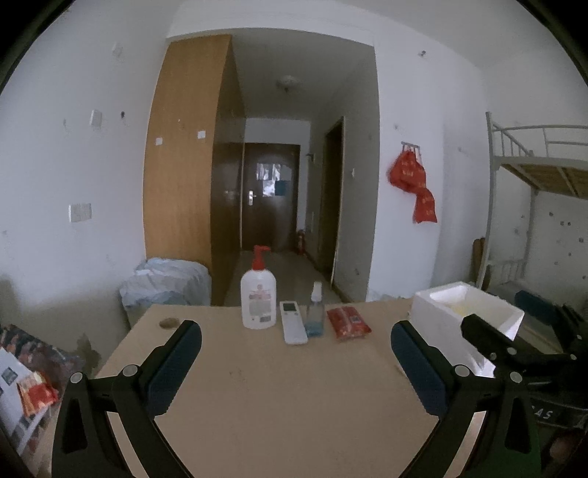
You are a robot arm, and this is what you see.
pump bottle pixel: (x=258, y=295)
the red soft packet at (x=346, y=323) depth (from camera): 48 cm
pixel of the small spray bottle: (x=314, y=313)
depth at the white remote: 49 cm
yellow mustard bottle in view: No
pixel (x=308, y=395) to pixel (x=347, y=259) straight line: 196 cm
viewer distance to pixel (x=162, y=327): 46 cm
